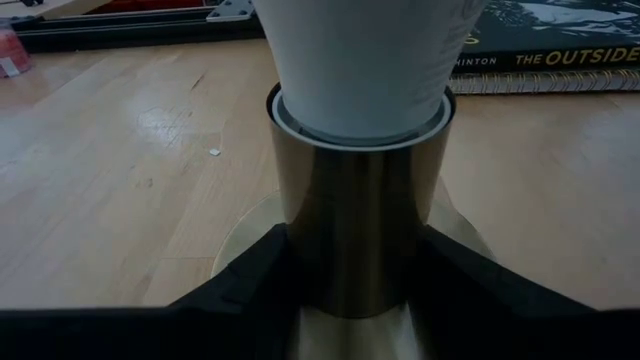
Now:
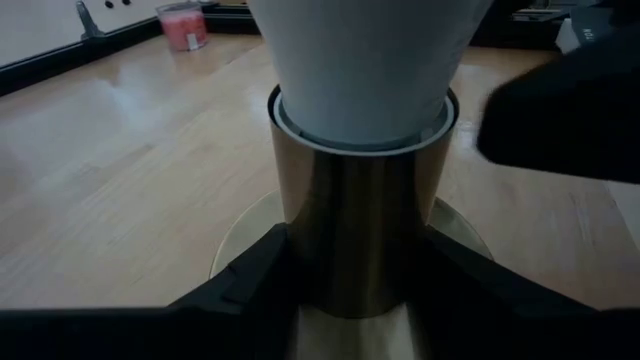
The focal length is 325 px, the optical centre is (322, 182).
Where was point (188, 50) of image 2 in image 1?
[7, 77]
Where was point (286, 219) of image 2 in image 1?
on the gripper
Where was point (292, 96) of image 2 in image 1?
moved
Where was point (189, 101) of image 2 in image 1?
[9, 140]
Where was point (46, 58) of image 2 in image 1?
out of view
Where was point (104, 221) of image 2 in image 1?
out of view
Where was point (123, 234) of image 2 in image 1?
out of view
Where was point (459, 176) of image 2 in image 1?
hidden
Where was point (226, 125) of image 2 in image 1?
[59, 161]
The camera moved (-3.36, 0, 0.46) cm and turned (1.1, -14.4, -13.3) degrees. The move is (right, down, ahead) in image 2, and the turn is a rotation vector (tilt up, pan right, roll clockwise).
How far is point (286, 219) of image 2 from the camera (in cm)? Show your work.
Match in image 1: it moves with the camera, so can't triangulate
Depth ≈ 8.3 cm
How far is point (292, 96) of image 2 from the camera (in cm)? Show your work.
Match in image 1: it moved, so can't triangulate
Depth ≈ 5.8 cm
